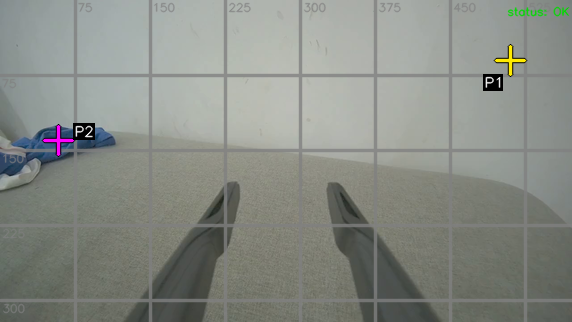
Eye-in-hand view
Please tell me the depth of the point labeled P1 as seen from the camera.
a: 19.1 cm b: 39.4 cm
b
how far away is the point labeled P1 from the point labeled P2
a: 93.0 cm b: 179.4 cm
a
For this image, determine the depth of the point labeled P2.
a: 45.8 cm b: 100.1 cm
a
